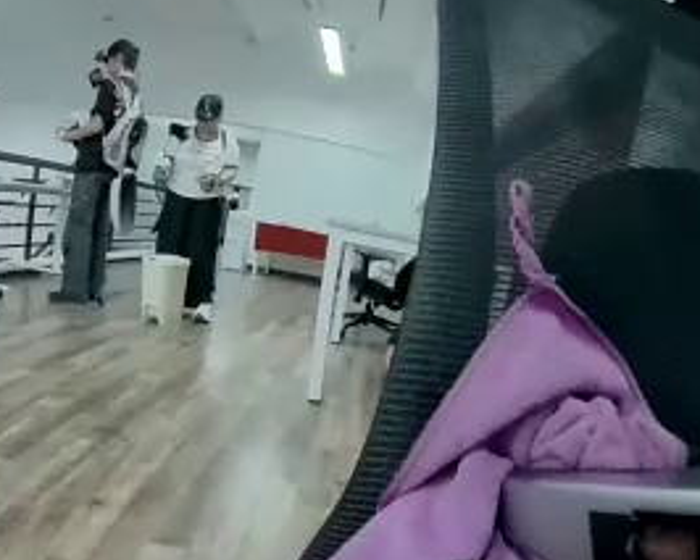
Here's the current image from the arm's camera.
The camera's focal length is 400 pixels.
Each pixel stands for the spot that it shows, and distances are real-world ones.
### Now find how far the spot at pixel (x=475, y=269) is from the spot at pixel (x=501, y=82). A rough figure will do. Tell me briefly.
Approximately 0.13 m.

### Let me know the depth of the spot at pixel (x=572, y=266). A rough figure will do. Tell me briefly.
Roughly 0.18 m from the viewpoint.

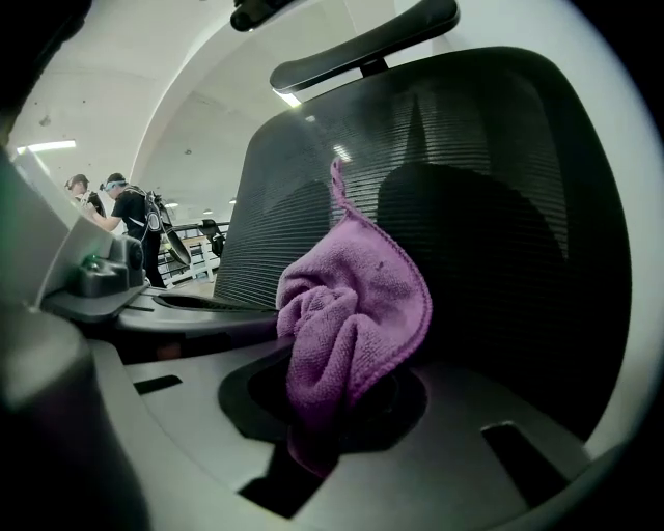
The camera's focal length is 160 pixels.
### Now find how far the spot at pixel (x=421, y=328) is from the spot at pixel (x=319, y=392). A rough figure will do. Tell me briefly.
Approximately 0.06 m.

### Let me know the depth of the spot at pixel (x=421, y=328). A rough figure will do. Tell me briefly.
Roughly 0.07 m from the viewpoint.

